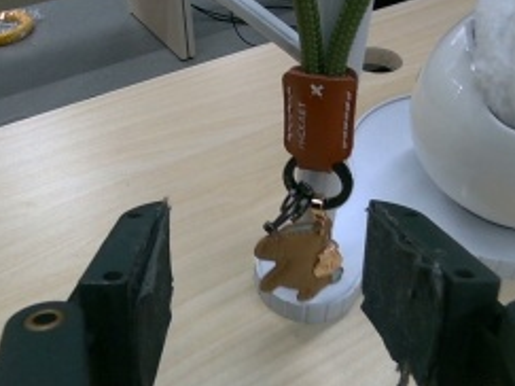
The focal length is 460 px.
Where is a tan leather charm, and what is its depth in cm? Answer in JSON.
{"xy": [318, 96], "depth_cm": 15.7}
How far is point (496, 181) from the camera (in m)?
0.222
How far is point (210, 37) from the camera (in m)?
1.865
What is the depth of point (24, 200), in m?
0.314
